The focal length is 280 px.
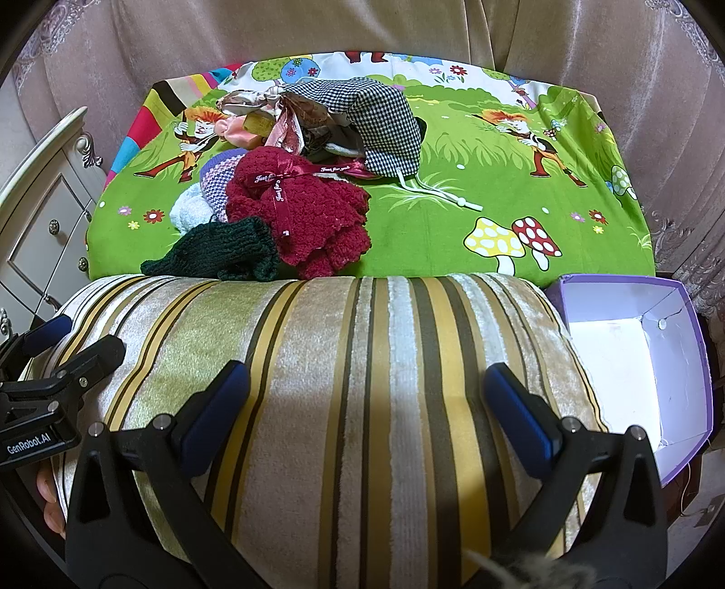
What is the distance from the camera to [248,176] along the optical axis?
0.19 metres

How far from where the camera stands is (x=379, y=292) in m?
0.15

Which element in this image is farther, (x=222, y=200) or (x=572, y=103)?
(x=572, y=103)

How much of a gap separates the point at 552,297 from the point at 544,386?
14.7 centimetres

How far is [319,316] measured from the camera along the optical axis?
0.434ft

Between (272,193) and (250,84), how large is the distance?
59.9 centimetres

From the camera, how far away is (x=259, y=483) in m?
0.07

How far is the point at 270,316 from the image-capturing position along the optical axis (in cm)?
13.3

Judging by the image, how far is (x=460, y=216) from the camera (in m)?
0.27

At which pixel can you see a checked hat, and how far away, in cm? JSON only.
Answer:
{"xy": [385, 122], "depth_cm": 23.7}

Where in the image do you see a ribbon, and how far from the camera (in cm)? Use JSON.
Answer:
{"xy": [281, 200], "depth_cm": 18.1}

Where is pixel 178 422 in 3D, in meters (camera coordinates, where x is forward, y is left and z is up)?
(0.064, 0.059, -0.044)

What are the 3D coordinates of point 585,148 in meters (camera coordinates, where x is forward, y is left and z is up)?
(0.351, -0.404, 0.245)

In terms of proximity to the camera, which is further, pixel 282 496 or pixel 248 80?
pixel 248 80

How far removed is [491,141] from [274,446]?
457 millimetres

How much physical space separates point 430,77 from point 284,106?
48.4 cm

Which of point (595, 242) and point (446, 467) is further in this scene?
point (595, 242)

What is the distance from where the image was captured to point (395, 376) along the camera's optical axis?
107 mm

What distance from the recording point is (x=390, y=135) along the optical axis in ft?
0.82
